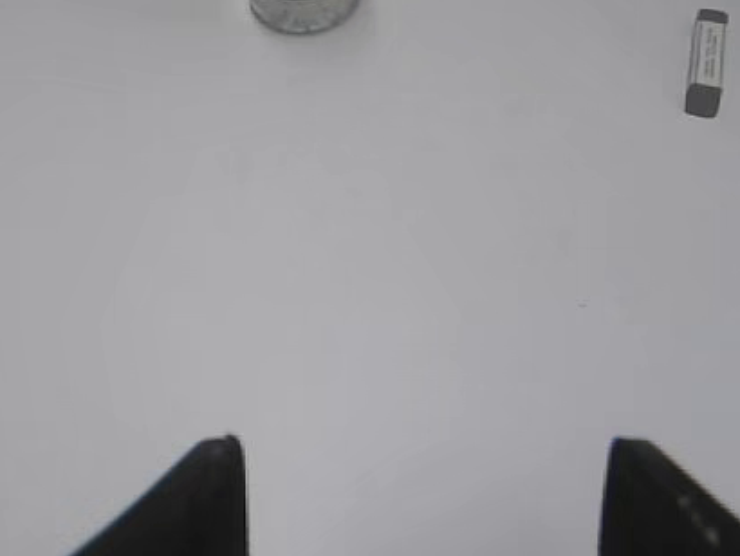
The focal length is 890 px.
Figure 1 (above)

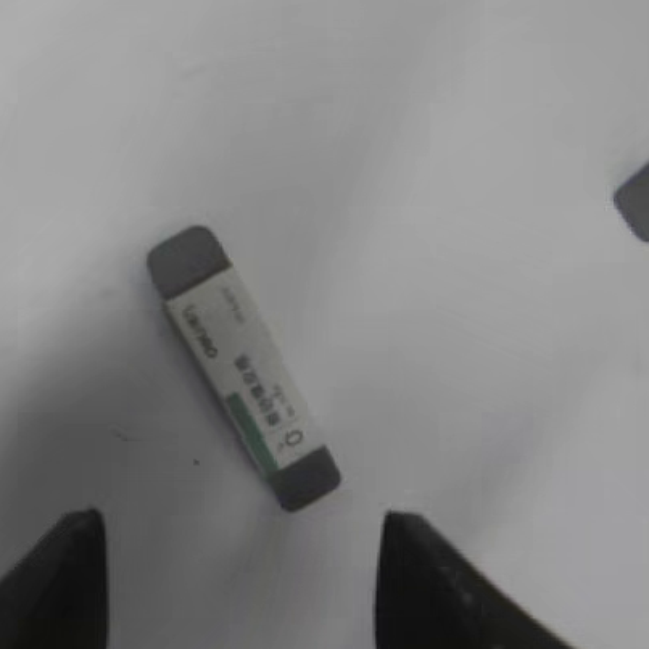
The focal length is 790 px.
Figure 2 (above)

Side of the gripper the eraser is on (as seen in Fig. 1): right
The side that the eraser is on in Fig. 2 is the left.
